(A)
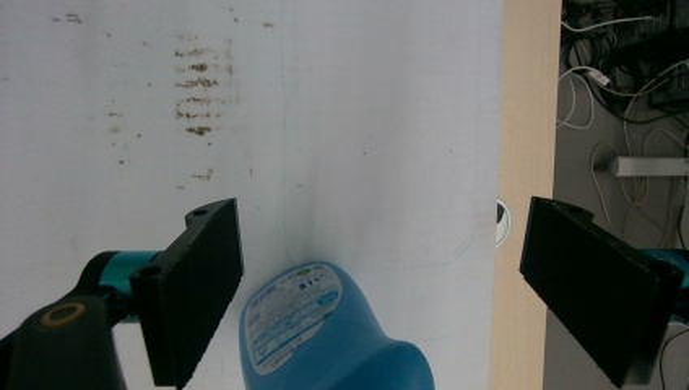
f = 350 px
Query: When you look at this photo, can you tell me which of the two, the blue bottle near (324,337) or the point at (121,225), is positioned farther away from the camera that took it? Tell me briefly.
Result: I think the point at (121,225).
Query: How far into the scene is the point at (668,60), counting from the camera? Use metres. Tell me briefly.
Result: Roughly 1.349 metres from the viewpoint.
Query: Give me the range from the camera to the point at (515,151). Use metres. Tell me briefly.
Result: The camera is 0.371 metres from the point at (515,151).
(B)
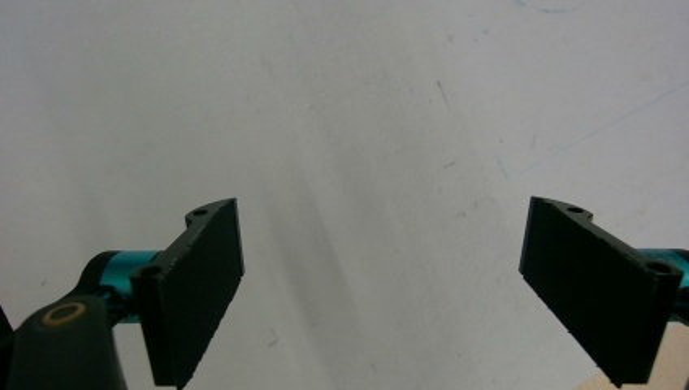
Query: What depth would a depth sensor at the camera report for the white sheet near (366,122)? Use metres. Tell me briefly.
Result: Maybe 0.188 metres.
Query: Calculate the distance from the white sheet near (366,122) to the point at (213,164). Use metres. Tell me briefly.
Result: Around 0.081 metres, point to point.
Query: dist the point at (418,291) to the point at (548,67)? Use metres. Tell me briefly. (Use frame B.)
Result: Best guess: 0.150 metres.
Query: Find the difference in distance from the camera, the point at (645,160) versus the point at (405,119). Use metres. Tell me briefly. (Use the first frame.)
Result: 1.017 metres.
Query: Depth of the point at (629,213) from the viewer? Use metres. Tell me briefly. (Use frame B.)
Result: The point at (629,213) sits about 0.209 metres away.
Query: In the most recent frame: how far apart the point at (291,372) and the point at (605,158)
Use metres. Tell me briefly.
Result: Around 0.215 metres.
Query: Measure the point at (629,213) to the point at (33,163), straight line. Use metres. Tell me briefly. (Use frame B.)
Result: About 0.320 metres, straight-line.
